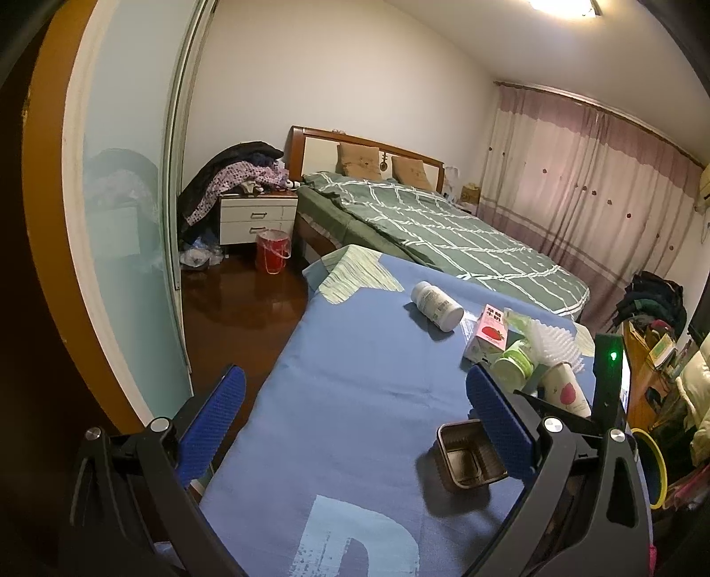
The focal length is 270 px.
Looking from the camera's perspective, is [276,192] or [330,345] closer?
[330,345]

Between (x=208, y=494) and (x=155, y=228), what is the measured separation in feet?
2.179

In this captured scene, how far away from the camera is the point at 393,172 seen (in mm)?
2602

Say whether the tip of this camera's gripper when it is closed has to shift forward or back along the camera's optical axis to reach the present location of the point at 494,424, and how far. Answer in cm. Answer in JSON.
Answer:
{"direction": "back", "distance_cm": 4.8}

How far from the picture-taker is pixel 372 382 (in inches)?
11.43

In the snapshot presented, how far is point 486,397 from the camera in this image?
0.305 ft

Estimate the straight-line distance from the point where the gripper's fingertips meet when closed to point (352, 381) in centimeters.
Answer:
16.7

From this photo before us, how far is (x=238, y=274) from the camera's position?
179.3 cm

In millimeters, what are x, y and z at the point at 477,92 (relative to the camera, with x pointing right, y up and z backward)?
(1632, 2624, -2585)

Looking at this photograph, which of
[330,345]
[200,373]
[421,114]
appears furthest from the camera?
[421,114]

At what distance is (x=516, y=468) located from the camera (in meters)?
0.061

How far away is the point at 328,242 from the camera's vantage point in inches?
67.10

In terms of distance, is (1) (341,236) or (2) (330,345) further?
(1) (341,236)

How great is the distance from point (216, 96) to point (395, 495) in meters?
2.417

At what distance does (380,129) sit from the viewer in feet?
7.794

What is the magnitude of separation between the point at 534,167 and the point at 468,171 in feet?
3.147

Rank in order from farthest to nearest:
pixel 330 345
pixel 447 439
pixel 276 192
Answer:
pixel 276 192, pixel 330 345, pixel 447 439

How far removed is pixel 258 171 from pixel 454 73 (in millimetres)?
2650

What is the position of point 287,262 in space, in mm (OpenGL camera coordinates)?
(-507, 233, -2089)

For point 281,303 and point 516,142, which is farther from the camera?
point 516,142

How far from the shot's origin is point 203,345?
47.03 inches

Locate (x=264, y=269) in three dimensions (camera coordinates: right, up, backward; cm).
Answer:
(-63.1, 16.6, -188.7)

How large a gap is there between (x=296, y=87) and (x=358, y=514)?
2.543m

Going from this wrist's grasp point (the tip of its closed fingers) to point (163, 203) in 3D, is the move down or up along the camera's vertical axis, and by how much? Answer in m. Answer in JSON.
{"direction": "up", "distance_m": 0.294}

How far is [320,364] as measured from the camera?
297 millimetres

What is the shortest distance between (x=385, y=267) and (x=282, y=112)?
6.822 ft

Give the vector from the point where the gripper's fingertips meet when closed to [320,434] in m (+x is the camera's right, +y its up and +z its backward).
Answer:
(-0.029, -0.093, -0.091)
